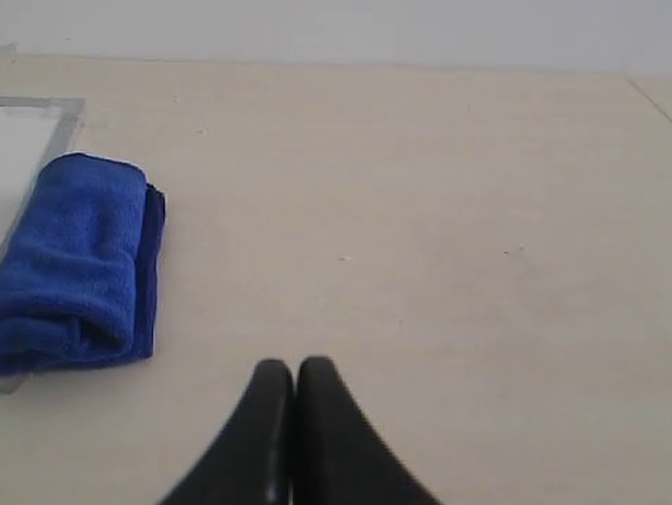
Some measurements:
Camera-to-pixel (x=314, y=162) range?
Options: 51.6 centimetres | 29.5 centimetres | 157.1 centimetres | 90.0 centimetres
51.6 centimetres
I'm trying to tell which is farther from the camera, pixel (x=176, y=373) or pixel (x=449, y=120).
Options: pixel (x=176, y=373) | pixel (x=449, y=120)
pixel (x=449, y=120)
Check which of pixel (x=192, y=306) and pixel (x=179, y=498) is farther from the camera.
Options: pixel (x=192, y=306) | pixel (x=179, y=498)
pixel (x=192, y=306)
what depth is pixel (x=428, y=326) at
Options: 38.7 centimetres | 168.5 centimetres | 103.2 centimetres | 63.2 centimetres
38.7 centimetres
Please determine how far apart pixel (x=252, y=467) and pixel (x=314, y=162) are.
Options: 44.2 centimetres | 87.6 centimetres
44.2 centimetres
Need depth of pixel (x=252, y=467) from the camera.
Options: 2.1 centimetres | 1.0 centimetres | 4.2 centimetres | 8.3 centimetres
8.3 centimetres
How distant is pixel (x=179, y=498) from pixel (x=176, y=373)?
Options: 28.0 centimetres | 15.9 centimetres | 49.4 centimetres | 9.0 centimetres
28.0 centimetres
I need the actual distance from pixel (x=428, y=326) to pixel (x=449, y=120), not the on-screen one.
Options: 14.9 centimetres | 42.2 centimetres | 25.0 centimetres | 8.8 centimetres
25.0 centimetres
